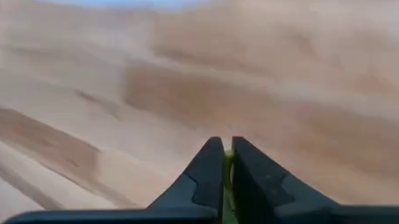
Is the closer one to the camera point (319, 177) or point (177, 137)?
point (319, 177)

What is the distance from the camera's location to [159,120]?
21.7cm

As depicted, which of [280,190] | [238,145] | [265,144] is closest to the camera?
[280,190]

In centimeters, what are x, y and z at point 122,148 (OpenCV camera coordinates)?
(-6.4, 3.0, 24.0)

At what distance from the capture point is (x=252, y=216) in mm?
74

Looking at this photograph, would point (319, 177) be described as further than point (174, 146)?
No

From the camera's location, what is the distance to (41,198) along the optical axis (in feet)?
1.01

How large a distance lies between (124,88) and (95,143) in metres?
0.06

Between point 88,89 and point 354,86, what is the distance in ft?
0.69

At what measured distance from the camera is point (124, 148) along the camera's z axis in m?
0.24

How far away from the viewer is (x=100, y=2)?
9.65 inches

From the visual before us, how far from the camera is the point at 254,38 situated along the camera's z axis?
0.17 m

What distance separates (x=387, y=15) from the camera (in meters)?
0.14

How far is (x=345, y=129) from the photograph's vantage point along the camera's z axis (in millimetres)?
149

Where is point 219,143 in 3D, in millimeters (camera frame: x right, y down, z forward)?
(7, 11, 100)

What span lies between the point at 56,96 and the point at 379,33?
27.5 cm

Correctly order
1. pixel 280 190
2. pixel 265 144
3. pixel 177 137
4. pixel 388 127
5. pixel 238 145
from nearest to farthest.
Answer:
pixel 280 190, pixel 238 145, pixel 388 127, pixel 265 144, pixel 177 137

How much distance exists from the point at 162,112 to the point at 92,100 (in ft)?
0.26

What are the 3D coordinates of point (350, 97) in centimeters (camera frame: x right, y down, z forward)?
(7.8, -0.8, 14.7)

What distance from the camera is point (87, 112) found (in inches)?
10.27

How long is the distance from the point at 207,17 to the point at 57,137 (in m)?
0.20

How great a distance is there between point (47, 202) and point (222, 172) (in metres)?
0.29

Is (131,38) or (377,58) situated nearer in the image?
(377,58)
